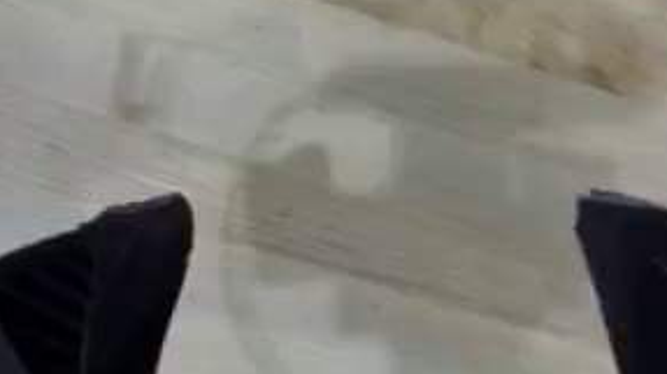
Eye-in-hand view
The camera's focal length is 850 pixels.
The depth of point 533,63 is 45.4cm.
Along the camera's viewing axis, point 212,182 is 45.3cm out.
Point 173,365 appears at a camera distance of 45.9cm.
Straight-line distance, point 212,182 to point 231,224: 2.4cm.
